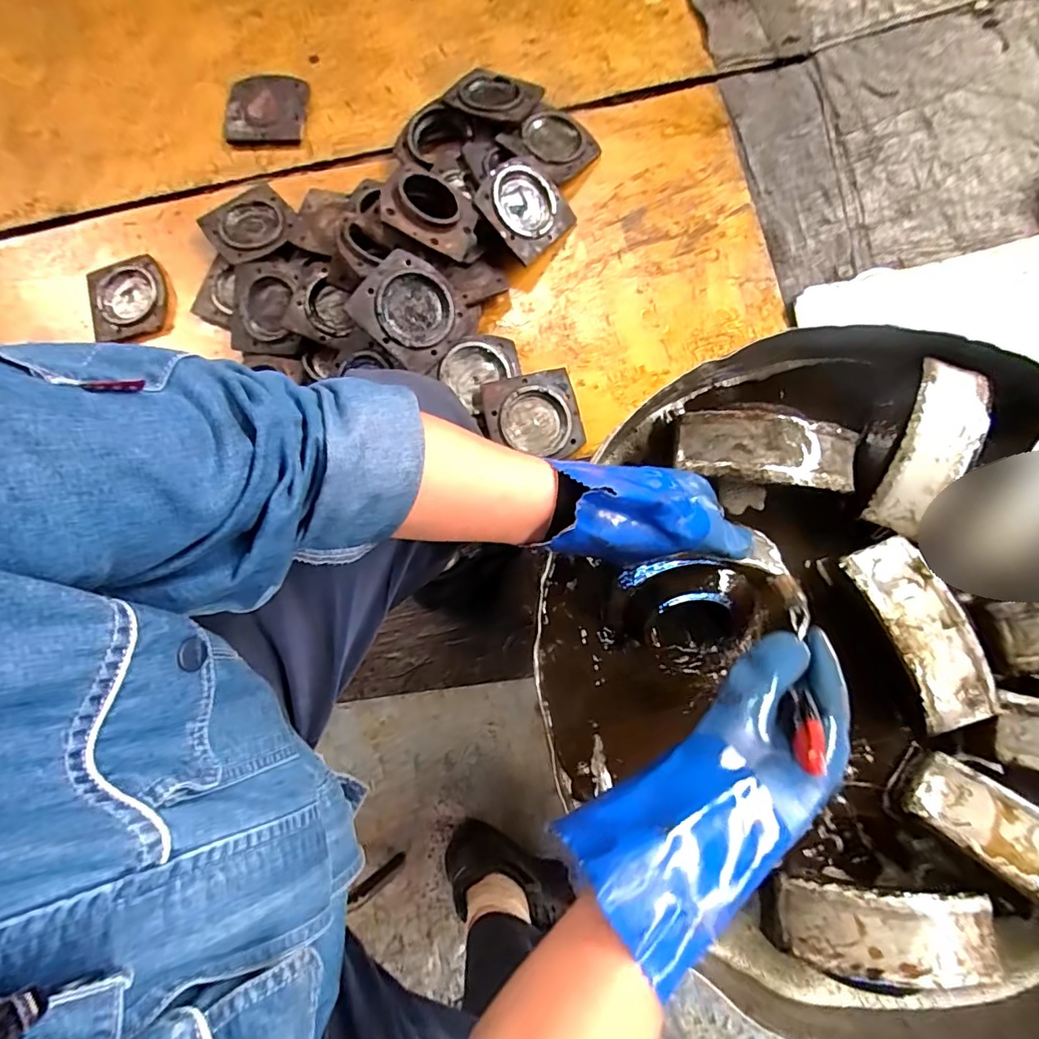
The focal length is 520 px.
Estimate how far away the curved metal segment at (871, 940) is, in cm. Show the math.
Opposite edges: (772, 930), (999, 956)
True span ≈ 18.0 cm
Apparent span = √((999 − 772)² + (956 − 930)²) = 228 px
Distance from the camera = focal length × true span / apparent span = 520 × 18.0 / 228 = 41.1 cm
